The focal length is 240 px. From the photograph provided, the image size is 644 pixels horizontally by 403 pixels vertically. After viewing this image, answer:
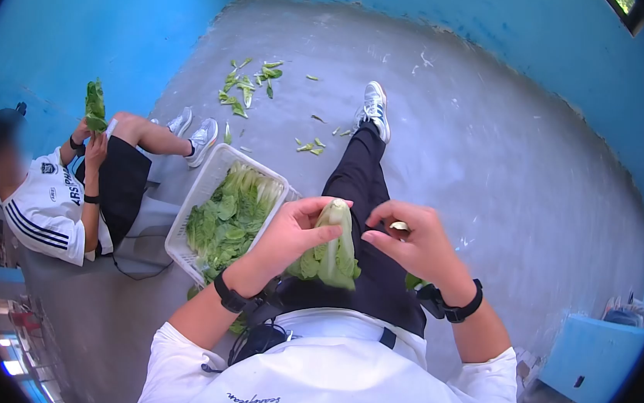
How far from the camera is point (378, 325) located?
42.1 centimetres

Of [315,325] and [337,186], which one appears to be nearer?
[315,325]

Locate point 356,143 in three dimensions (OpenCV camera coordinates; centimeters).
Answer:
(13.0, -21.4, 86.9)

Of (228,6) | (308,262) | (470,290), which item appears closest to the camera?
(470,290)

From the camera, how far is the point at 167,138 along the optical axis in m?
0.85

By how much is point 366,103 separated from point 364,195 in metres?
0.46

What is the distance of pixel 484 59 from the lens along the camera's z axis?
117.2 centimetres

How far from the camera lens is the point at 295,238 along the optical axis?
298mm

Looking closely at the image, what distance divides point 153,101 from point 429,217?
6.016 ft

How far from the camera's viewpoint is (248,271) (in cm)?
30.2

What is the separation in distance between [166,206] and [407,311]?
996 mm

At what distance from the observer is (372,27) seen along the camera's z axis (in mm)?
1253

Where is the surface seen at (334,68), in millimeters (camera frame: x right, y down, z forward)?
(72, -756, 1209)

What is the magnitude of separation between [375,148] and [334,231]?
2.154 ft

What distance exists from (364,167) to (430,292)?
540mm

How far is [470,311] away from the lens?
0.877 ft

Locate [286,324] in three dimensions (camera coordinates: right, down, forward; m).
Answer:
(-0.068, 0.247, 0.426)

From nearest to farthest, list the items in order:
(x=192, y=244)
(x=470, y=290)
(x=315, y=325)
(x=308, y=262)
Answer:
(x=470, y=290)
(x=308, y=262)
(x=315, y=325)
(x=192, y=244)

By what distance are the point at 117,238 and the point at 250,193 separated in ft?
2.08

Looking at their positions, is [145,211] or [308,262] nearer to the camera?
[308,262]

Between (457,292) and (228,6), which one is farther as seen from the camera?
(228,6)

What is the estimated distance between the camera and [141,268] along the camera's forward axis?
0.89 m

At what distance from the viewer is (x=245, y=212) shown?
38.43 inches
